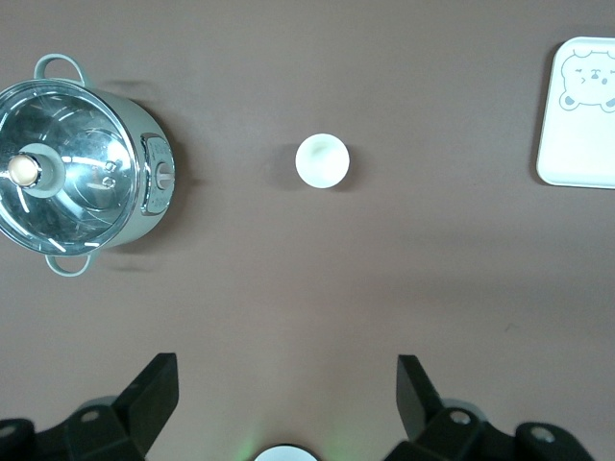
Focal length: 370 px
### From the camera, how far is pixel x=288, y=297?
25.9in

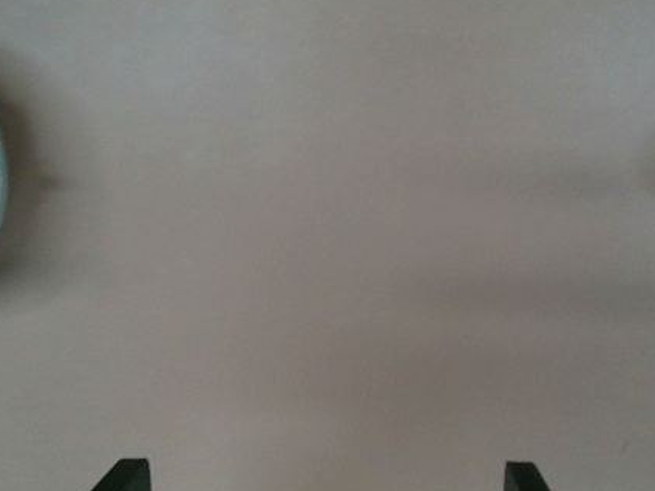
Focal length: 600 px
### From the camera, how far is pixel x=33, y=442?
23.7in

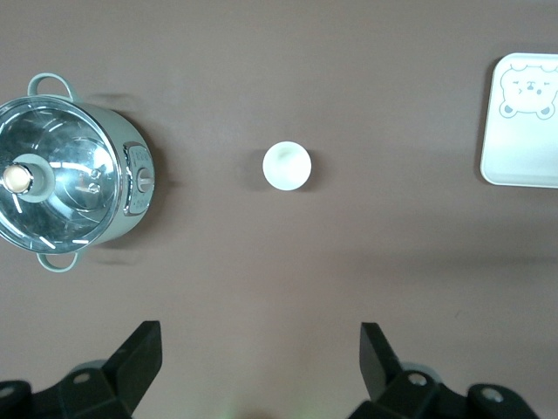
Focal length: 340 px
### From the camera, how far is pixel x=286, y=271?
25.5in

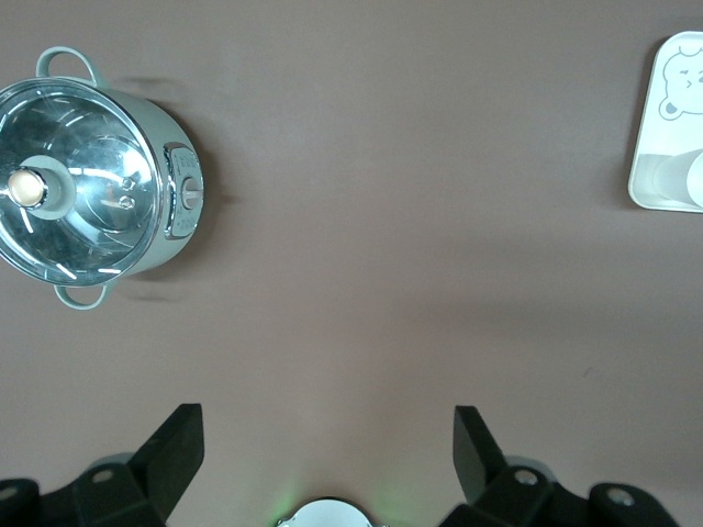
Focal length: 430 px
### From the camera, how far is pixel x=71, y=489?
4.1in

